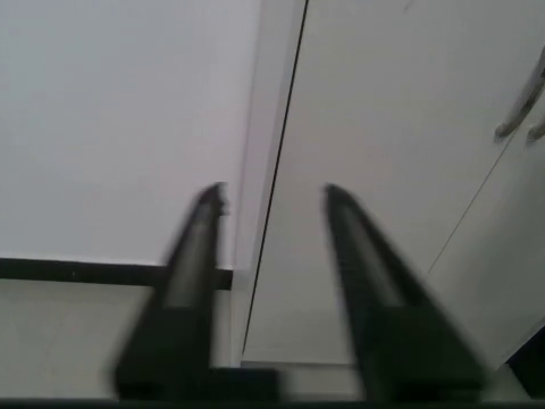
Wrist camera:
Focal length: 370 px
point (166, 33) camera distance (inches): 24.5
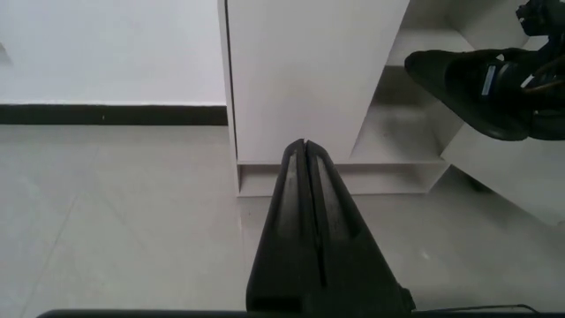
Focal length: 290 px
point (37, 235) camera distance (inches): 26.2
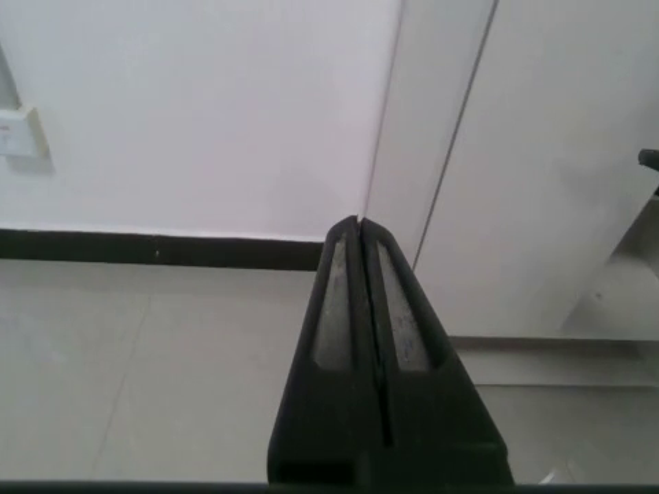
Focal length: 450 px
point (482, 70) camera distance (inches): 17.2
